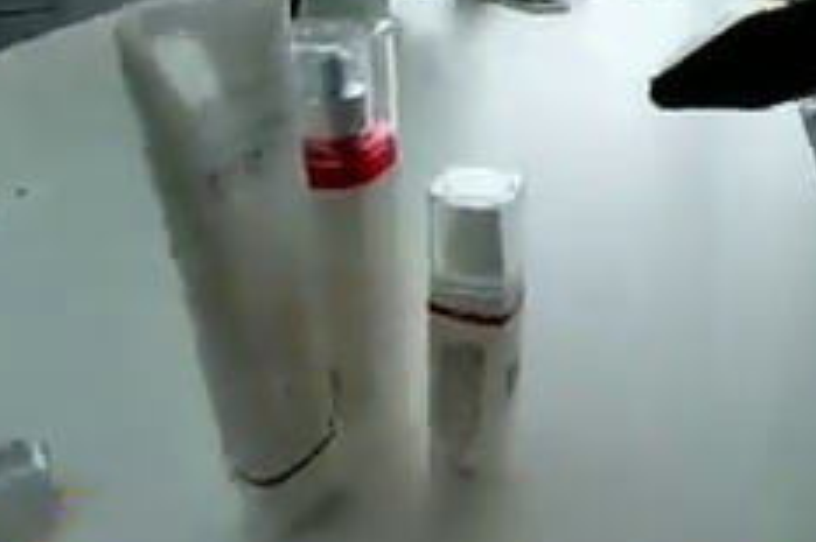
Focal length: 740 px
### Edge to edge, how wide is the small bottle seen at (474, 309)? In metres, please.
My estimate is 0.030 m.

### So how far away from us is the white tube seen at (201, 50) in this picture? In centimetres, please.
The white tube seen at (201, 50) sits about 17.9 cm away.

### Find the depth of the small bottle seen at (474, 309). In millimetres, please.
Close to 235 mm.

